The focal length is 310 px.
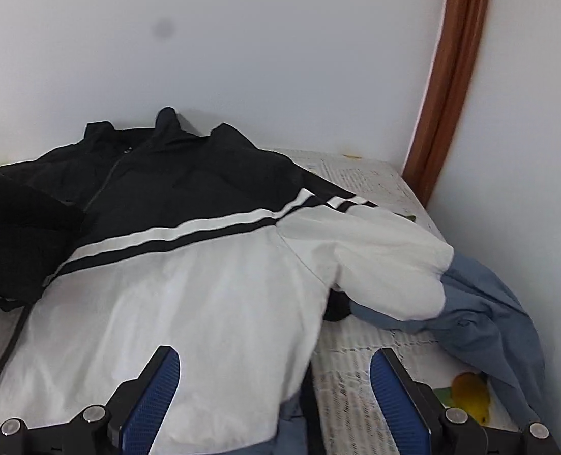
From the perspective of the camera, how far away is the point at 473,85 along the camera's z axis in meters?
0.412

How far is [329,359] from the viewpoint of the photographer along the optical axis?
24.2 centimetres

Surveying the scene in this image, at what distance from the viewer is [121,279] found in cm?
24.9

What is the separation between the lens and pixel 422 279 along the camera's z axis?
24.9cm

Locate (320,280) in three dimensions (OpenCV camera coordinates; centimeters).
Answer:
(3.3, 4.2, 24.9)

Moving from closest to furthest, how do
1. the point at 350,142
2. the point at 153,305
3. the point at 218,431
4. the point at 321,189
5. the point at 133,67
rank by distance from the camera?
the point at 218,431, the point at 153,305, the point at 321,189, the point at 133,67, the point at 350,142

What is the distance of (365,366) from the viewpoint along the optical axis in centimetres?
23.9

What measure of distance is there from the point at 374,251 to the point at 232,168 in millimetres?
202

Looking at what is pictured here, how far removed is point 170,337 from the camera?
8.34 inches

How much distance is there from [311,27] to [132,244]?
1.337ft

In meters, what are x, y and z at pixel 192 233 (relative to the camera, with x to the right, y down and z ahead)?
(-0.084, 0.005, 0.290)

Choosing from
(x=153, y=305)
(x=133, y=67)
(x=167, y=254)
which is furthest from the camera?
(x=133, y=67)

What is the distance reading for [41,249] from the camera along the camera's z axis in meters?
0.229

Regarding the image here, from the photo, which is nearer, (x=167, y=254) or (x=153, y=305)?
(x=153, y=305)

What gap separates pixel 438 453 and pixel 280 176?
32.7 cm

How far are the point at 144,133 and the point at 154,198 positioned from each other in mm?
216

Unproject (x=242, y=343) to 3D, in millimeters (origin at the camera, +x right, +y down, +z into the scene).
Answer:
(-27, 82, 213)

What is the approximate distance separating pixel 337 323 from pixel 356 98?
15.56 inches

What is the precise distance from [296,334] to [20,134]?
2.066 ft

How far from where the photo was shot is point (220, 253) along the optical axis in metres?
0.272

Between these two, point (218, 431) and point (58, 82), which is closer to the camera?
point (218, 431)

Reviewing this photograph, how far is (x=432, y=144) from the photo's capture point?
1.697ft

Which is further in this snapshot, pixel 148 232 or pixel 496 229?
pixel 496 229
